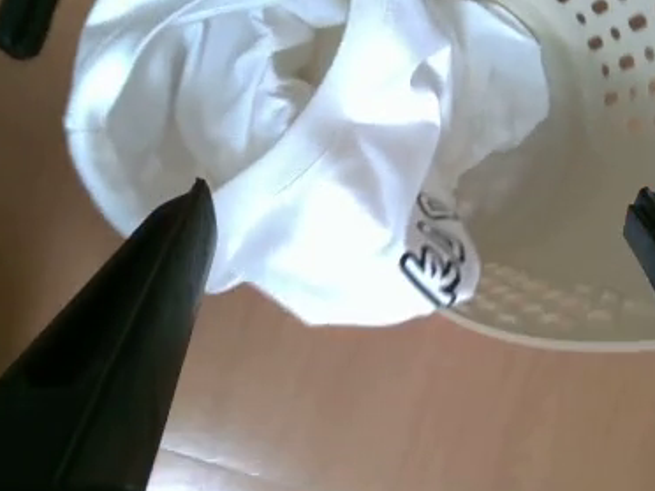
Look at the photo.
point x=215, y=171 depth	320 mm
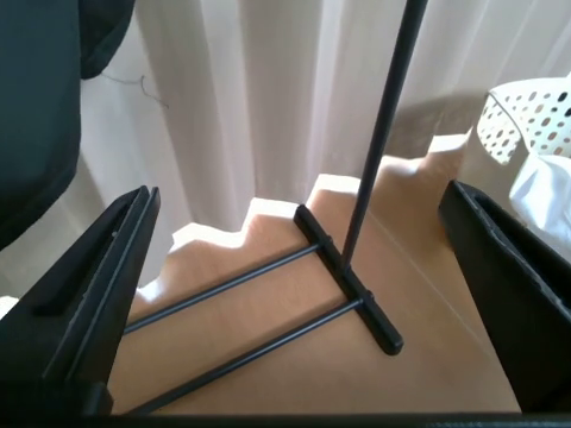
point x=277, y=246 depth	990 mm
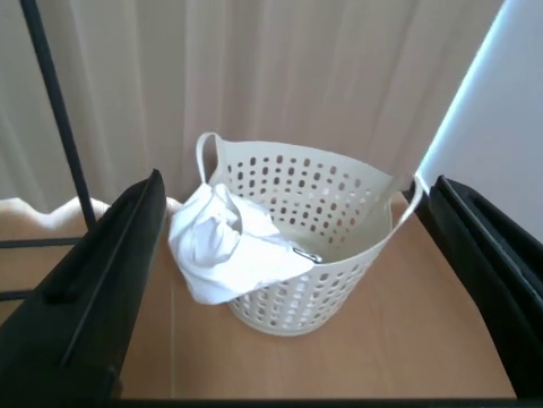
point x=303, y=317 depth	791 mm
